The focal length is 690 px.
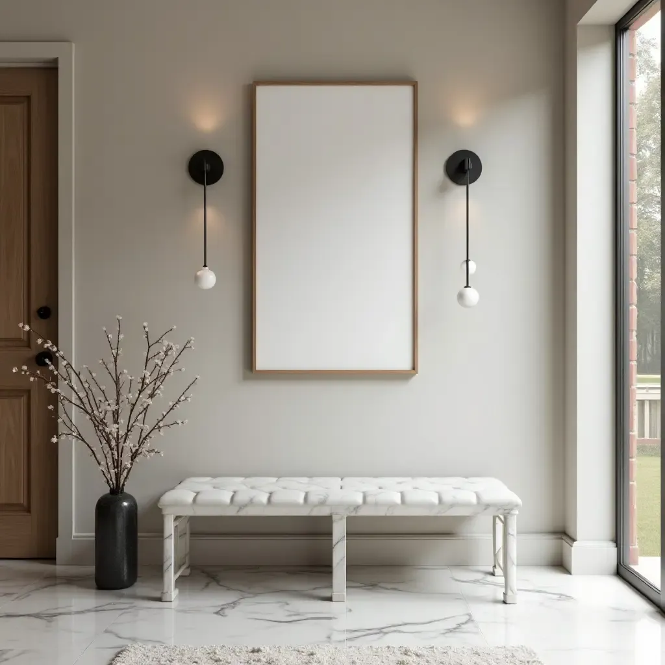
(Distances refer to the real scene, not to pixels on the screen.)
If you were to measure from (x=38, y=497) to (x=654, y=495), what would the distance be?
8.27ft

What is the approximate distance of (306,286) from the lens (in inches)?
115

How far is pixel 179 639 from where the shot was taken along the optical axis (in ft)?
7.17

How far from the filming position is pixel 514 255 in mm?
2959

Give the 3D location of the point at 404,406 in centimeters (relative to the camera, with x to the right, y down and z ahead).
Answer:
(31, 32, 296)

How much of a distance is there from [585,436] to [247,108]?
1984 mm

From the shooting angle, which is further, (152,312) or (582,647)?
(152,312)

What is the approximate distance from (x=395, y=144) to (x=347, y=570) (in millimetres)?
1802

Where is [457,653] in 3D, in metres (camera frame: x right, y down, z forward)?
(0.38, 0.96, 2.07)

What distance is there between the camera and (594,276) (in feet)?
9.36

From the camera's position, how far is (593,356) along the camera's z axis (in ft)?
9.34

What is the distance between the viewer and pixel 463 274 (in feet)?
9.69

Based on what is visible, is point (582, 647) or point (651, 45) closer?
point (582, 647)

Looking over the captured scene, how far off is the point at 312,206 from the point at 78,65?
117 cm

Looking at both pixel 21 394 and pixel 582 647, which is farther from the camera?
pixel 21 394

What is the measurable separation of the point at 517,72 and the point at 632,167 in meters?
0.64

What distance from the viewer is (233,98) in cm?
295

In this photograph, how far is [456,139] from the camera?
2.96m

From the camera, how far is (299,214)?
2930 millimetres

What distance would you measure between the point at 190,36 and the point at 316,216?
94 cm

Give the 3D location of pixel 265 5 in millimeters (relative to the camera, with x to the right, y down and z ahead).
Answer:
(-284, -1395, 2943)
